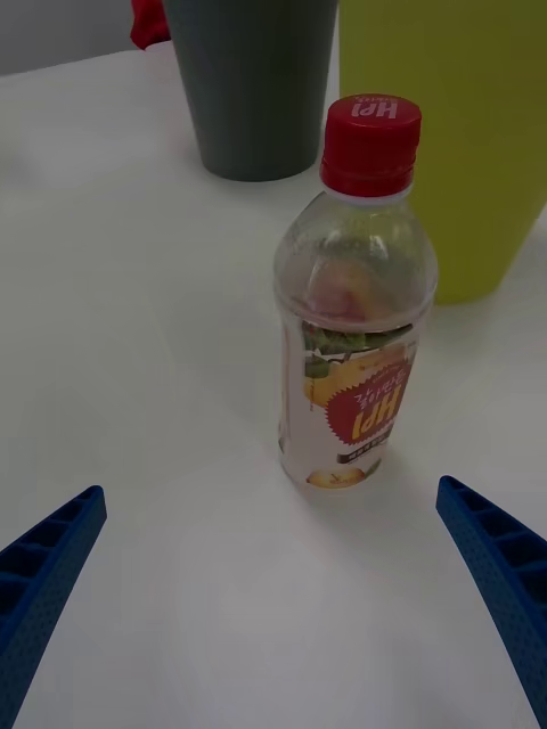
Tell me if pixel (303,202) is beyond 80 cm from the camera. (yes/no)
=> no
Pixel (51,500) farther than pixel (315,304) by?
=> roughly 8.4 cm
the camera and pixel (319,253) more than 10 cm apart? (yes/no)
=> yes
